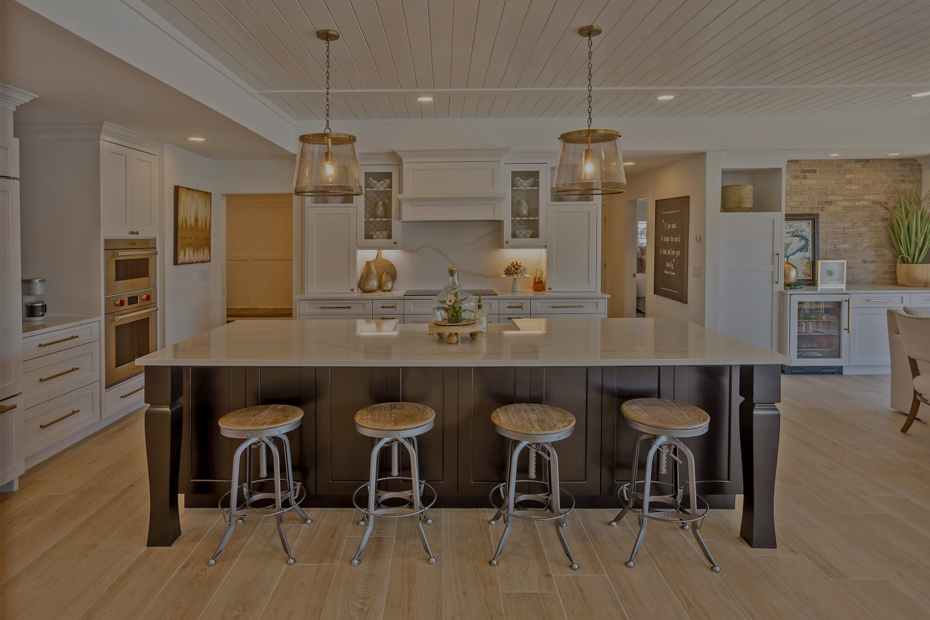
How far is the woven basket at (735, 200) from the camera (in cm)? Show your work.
Endpoints: (721, 198), (754, 198)
Physical size: about 34.5 cm
Size in the image = 754 - 721 = 33 px
Focal length: about 590 px
Depth = focal length * physical size / size in the image = 590 * 34.5 / 33 = 616.8 cm
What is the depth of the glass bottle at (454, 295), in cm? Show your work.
Endpoints: (455, 267), (455, 323)
Physical size: about 30.7 cm
Size in the image = 323 - 267 = 56 px
Depth = focal length * physical size / size in the image = 590 * 30.7 / 56 = 323.4 cm
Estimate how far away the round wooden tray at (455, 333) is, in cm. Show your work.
Endpoints: (428, 333), (482, 330)
Physical size: about 28.7 cm
Size in the image = sqrt((482 - 428)^2 + (333 - 330)^2) = 54 px
Depth = focal length * physical size / size in the image = 590 * 28.7 / 54 = 313.6 cm
